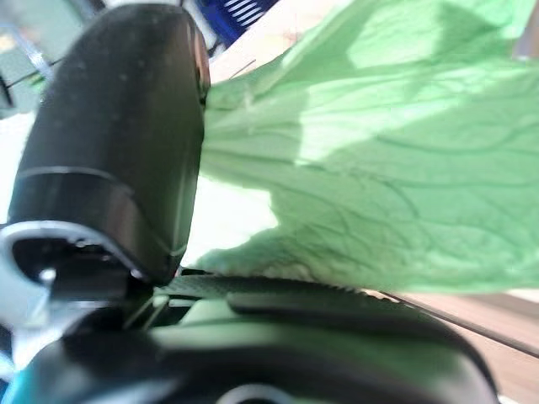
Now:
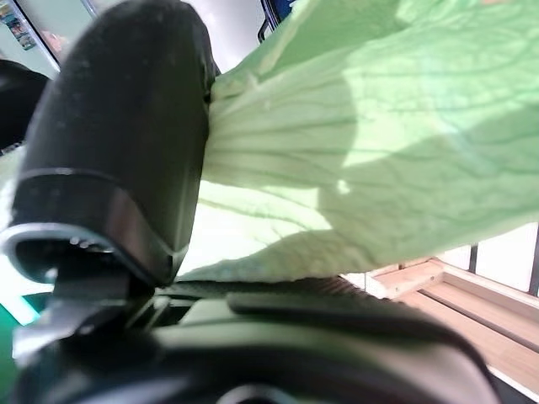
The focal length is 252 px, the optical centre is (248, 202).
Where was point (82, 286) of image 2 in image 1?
on the gripper
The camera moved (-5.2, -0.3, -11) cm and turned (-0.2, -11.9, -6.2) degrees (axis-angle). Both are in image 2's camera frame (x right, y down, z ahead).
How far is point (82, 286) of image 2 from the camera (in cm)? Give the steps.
Same point in image 1: it moves with the camera, so can't triangulate
Depth by eye ≈ 4.8 cm
